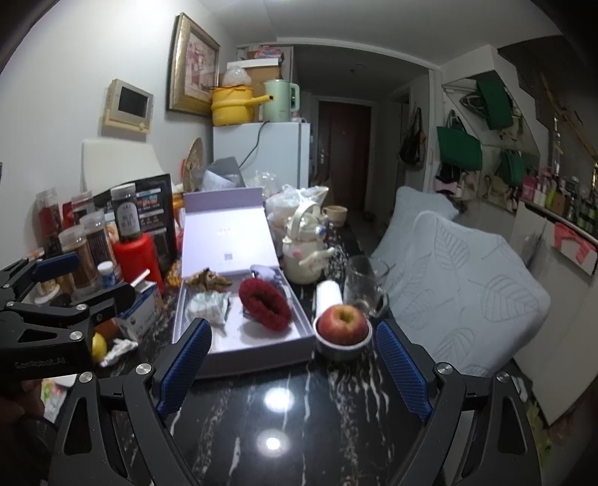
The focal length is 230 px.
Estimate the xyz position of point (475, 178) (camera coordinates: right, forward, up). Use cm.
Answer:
(166.7, 155.1, 70.6)

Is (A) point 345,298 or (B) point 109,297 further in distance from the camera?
(A) point 345,298

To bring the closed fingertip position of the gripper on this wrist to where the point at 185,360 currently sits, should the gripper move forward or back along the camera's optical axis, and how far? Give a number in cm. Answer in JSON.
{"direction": "back", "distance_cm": 4.5}

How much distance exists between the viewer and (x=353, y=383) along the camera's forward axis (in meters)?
0.311

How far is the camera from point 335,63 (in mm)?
1702

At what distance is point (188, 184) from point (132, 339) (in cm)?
59.3

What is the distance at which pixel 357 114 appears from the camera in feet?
10.774

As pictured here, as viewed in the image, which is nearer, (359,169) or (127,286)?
(127,286)

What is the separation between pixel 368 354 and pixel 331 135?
12.703 ft

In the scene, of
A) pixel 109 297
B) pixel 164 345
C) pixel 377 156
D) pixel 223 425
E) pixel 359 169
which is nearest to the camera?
pixel 109 297

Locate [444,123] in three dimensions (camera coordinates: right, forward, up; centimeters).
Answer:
(128.8, 141.9, 112.2)

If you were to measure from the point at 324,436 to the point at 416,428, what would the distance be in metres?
0.133

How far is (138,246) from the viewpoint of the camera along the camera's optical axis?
0.401 meters

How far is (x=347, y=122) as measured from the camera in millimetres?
3369

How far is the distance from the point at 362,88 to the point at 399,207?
2.623 meters

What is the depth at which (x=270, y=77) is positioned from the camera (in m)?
1.034

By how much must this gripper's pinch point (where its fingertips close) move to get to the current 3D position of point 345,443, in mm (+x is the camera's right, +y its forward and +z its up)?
(66, 90, -207)

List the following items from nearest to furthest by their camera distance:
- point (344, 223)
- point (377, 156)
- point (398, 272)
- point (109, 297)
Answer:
point (109, 297)
point (398, 272)
point (344, 223)
point (377, 156)

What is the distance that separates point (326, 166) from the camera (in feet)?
12.285

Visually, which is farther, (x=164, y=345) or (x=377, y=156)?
(x=377, y=156)

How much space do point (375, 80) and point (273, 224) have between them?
2678mm

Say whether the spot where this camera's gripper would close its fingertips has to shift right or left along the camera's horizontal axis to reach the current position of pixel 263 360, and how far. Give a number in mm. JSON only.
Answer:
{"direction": "left", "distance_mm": 49}

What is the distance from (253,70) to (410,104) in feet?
6.050

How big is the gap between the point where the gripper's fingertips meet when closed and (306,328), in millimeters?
250

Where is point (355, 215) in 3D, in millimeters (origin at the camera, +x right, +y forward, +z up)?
(1047, 3803, 670)

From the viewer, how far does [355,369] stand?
33.5 centimetres

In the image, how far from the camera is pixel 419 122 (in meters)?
1.751
